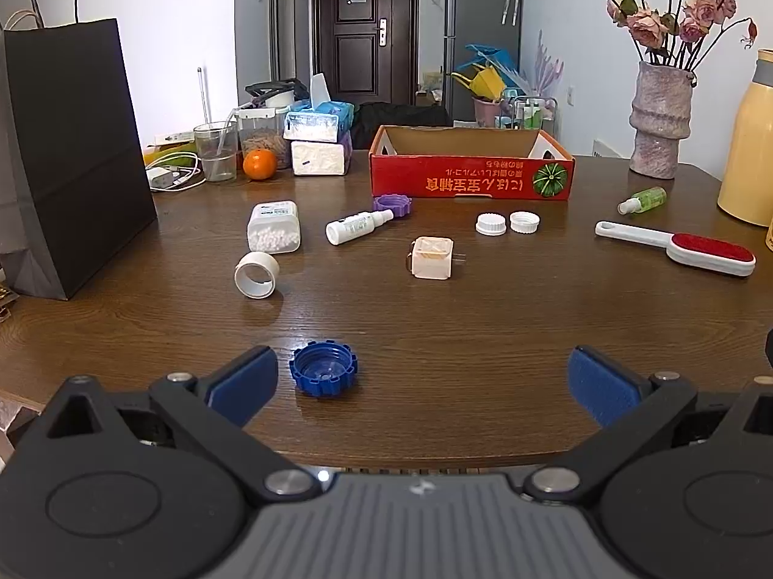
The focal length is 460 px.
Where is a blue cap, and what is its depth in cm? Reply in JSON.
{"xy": [323, 368], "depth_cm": 35.1}
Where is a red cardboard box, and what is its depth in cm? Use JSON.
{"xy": [414, 161], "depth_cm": 68.0}
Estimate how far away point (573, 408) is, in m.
0.32
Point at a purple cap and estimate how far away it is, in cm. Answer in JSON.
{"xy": [397, 203], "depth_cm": 65.0}
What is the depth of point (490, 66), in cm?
281.3
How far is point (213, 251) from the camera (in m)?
0.54
